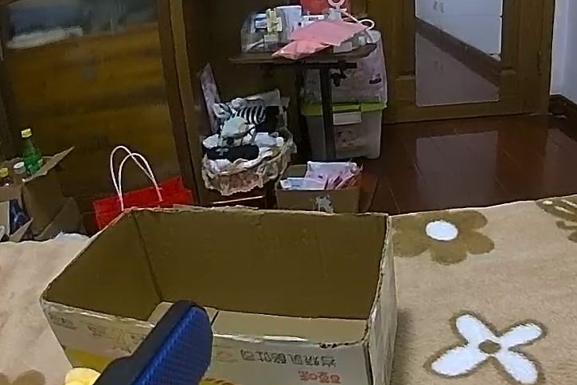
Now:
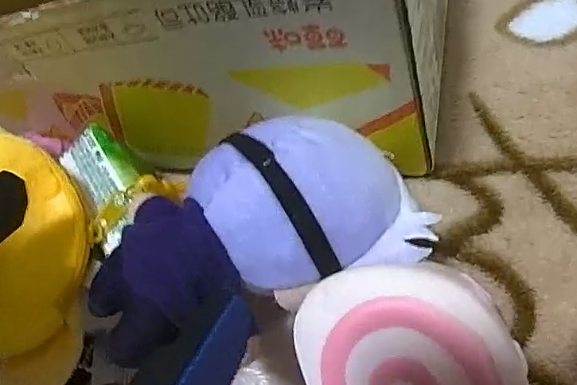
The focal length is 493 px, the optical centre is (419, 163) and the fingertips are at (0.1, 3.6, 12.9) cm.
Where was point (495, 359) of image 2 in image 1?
out of view
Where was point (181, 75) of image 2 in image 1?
[243, 382]
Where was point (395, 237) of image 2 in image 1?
out of view
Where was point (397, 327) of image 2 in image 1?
out of view
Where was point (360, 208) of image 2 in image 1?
out of view
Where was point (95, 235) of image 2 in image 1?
out of view
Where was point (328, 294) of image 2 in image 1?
out of view
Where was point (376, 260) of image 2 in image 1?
out of view
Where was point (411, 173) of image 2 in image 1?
out of view
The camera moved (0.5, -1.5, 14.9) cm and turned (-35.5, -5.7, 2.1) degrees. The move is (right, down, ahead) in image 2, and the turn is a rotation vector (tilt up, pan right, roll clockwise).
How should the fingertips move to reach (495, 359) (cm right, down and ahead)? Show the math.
Match in image 1: out of view, so can't triangulate
Depth: about 11.0 cm
Right of the camera: about 1.8 cm
Down from the camera: about 4.7 cm
From the fingertips = (right, down, depth) - fingertips = (1.8, 4.7, 11.0) - (0.1, 3.6, 12.9) = (1.7, 1.1, -1.9) cm
Between the fingers? yes
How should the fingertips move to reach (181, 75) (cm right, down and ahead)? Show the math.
Match in image 1: (243, 382)
Lens distortion: noticeable, but triangulation still works here
Corrected for the turn = (243, 382) rotated by (35.5, 5.7, -2.1) degrees = (310, 65)
Parallax in x = 310 - 181 = 129 px
Pixels from centre = 310 - 419 = -109 px
Depth = (focal length * move right - pixels from centre * move ahead) / parallax = (493 * 0.5 - (-109) * 14.9) / 129 = (246.5 - (-1624.1)) / 129 = 1870.6 / 129 = 14.5 cm
Right of the camera: about -7.7 cm
Down from the camera: about -2.9 cm
From the fingertips = (right, down, depth) - fingertips = (-7.7, -2.9, 14.5) - (0.1, 3.6, 12.9) = (-7.8, -6.5, 1.6) cm
Between the fingers? no
